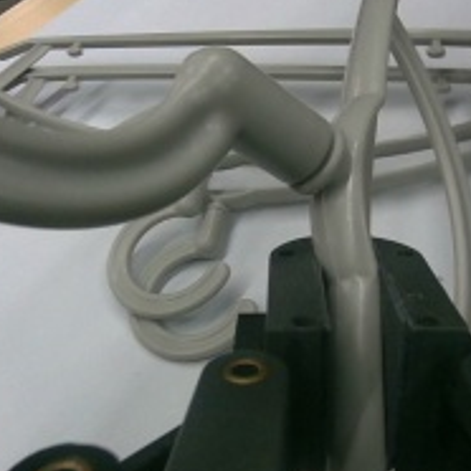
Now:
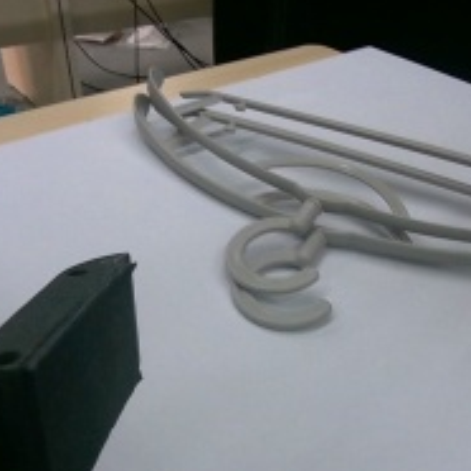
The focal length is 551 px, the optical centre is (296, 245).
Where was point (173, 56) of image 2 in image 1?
out of view
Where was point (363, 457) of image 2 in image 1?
out of view
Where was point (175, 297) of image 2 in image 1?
[65, 356]
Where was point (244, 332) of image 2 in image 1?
[159, 379]
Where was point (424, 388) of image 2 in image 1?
hidden
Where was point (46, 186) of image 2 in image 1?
out of view
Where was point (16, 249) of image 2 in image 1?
out of view
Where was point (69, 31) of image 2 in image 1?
out of view
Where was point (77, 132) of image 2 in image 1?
out of view
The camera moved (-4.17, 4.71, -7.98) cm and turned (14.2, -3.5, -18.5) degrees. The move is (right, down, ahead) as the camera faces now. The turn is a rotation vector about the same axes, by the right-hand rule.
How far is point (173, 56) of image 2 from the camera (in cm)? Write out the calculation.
Same point in image 1: out of view, so can't triangulate
Depth by eye: about 204.2 cm
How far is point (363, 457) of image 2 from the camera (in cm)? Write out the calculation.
Same point in image 1: out of view, so can't triangulate
Depth by eye: about 25.1 cm
